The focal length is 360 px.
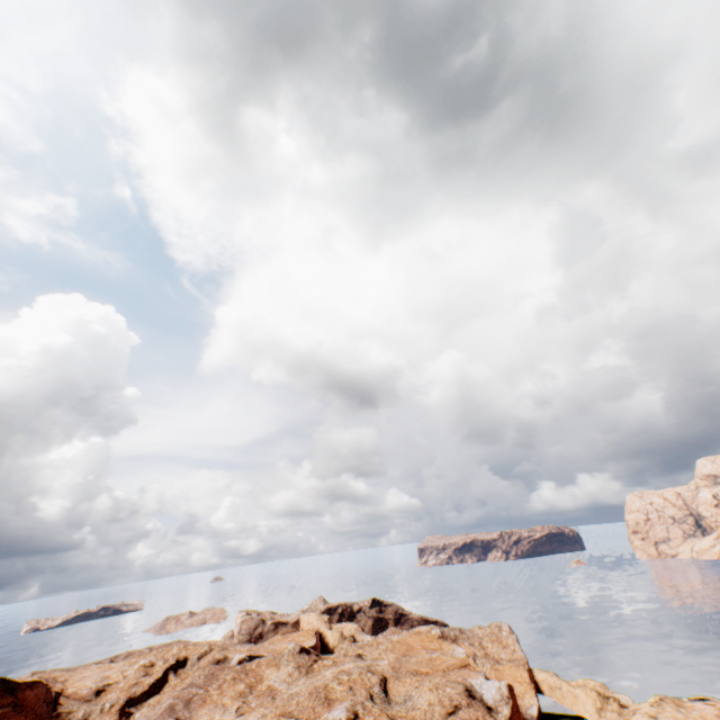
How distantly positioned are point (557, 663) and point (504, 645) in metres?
16.3

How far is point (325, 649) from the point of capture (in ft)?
237

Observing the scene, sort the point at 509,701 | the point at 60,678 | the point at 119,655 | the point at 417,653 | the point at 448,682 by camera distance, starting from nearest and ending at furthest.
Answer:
the point at 509,701, the point at 448,682, the point at 417,653, the point at 60,678, the point at 119,655

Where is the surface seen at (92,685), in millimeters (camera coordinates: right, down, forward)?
(-38339, 46733, 51656)

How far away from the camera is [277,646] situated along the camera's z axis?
67250 mm

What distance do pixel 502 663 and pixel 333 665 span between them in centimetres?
2645

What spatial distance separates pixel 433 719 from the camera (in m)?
32.4

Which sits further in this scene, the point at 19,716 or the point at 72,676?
the point at 72,676

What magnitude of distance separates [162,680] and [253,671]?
52.8ft

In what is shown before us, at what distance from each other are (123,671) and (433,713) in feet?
174

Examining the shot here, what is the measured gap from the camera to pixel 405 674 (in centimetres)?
4191

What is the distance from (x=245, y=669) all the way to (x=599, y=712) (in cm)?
4537

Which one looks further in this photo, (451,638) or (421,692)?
(451,638)

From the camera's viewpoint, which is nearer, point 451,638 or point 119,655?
point 451,638

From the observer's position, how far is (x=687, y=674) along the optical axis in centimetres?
5725

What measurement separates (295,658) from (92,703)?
26.3 metres

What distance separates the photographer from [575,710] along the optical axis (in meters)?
46.6

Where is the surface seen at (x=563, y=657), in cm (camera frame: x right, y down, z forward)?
(3881, 5688, 6881)

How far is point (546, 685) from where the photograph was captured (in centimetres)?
4997

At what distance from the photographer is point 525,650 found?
74.2 m

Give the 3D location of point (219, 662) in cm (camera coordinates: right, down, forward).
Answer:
(-2060, 4442, 5294)

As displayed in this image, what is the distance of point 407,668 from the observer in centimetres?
4331

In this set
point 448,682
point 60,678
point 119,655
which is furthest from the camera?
point 119,655
